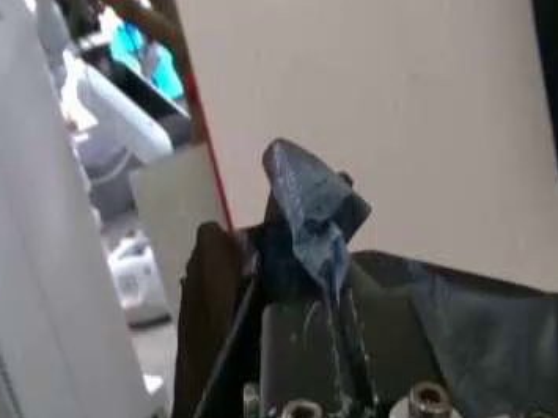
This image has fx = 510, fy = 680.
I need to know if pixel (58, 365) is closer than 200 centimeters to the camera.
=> Yep.
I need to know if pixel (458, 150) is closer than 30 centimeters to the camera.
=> Nope.
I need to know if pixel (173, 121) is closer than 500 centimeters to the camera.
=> Yep.
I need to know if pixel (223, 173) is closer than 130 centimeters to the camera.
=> Yep.
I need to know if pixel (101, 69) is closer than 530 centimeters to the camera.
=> Yep.
